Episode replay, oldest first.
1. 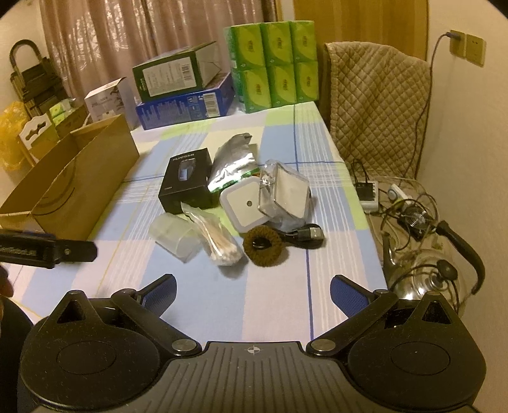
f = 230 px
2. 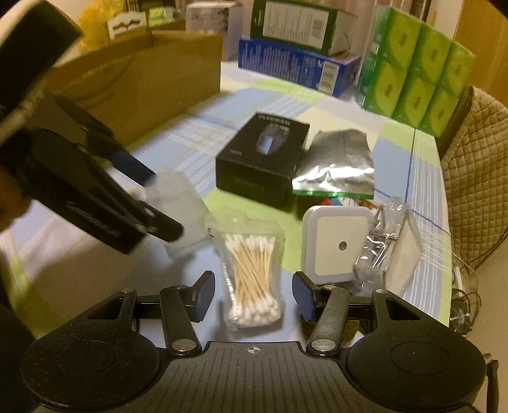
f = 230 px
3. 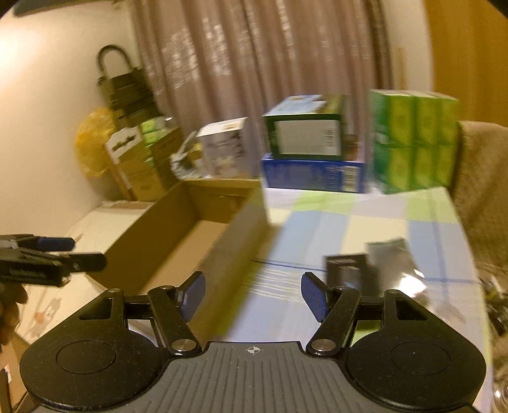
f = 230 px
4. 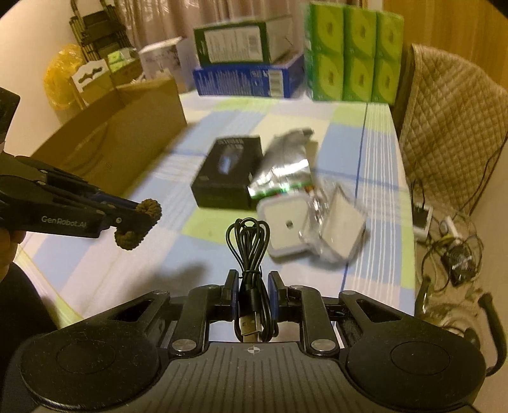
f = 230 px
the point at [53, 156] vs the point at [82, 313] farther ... the point at [53, 156]
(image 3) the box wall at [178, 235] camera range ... 22 inches
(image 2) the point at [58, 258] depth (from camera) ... 7 inches
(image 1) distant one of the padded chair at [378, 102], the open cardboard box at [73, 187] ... the padded chair
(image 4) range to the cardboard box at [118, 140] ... 14 inches
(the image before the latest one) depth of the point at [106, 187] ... 63 inches
